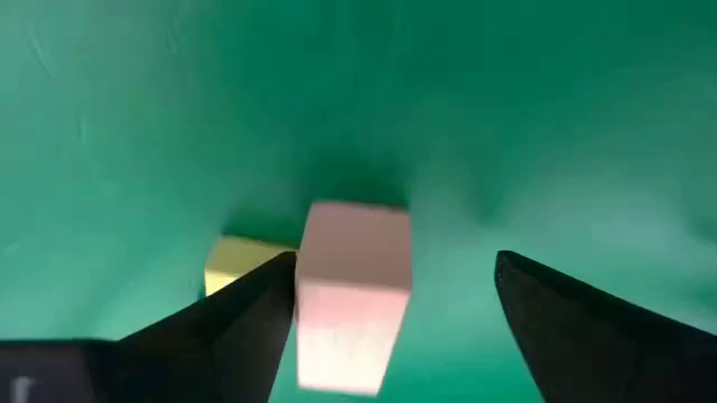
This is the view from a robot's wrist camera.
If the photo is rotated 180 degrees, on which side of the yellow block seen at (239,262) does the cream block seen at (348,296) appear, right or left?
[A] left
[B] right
[A]
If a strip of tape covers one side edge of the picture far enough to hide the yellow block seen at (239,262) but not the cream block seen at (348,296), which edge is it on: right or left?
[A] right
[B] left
[B]
